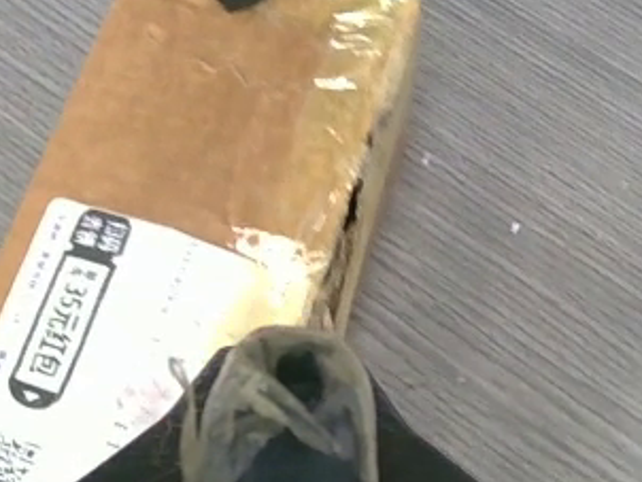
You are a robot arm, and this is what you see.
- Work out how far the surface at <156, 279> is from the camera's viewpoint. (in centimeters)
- approximately 17.7 centimetres
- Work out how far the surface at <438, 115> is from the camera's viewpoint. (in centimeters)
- approximately 26.7 centimetres
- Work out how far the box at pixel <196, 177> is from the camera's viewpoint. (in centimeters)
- approximately 18.4 centimetres
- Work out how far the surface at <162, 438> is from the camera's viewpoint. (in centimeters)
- approximately 10.2 centimetres
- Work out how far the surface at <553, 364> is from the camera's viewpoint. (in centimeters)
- approximately 24.1 centimetres
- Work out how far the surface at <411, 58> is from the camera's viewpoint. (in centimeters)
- approximately 21.1 centimetres
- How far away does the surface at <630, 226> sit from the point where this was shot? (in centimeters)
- approximately 25.2 centimetres
